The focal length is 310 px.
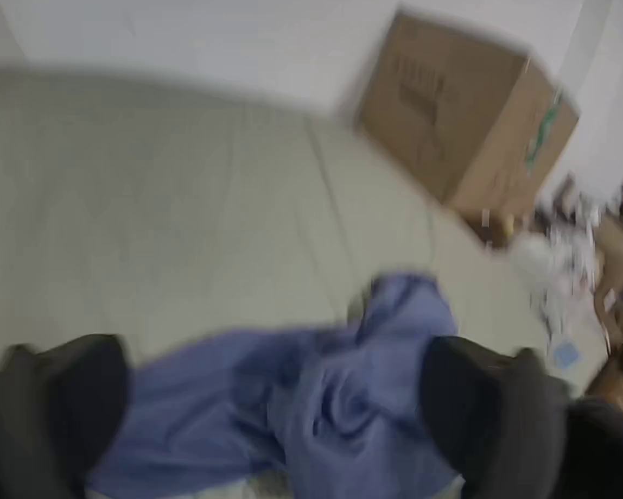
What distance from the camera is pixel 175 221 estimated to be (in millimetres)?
428

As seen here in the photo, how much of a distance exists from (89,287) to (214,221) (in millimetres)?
219

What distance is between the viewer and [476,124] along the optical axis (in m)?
0.728

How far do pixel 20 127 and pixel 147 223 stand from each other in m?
0.412

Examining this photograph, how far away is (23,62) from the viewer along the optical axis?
0.566 meters

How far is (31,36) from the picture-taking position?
0.522m

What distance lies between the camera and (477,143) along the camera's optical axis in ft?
2.399

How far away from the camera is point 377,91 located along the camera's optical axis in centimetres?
109.2

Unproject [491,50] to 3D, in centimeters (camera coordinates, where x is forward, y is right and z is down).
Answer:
(63.7, 52.0, -51.2)

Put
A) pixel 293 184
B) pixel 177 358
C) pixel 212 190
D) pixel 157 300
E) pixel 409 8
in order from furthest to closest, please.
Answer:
pixel 409 8
pixel 293 184
pixel 212 190
pixel 157 300
pixel 177 358

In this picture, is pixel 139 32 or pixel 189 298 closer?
pixel 189 298

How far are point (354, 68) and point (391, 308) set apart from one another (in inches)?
39.55

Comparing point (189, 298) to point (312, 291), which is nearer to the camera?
point (189, 298)

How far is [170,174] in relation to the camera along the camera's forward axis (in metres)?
0.501

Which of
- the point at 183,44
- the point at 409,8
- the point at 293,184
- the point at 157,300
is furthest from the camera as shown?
the point at 409,8

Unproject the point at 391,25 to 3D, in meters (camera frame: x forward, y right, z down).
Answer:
(0.960, 0.339, -0.849)

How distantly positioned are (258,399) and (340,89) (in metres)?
1.144

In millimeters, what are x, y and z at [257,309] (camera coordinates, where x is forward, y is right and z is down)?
(382, -66, 76)

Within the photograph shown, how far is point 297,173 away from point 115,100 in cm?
52.4

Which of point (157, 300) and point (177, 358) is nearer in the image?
point (177, 358)

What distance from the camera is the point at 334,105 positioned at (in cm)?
115.4

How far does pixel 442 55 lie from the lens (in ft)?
2.612

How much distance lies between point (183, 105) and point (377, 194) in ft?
1.920
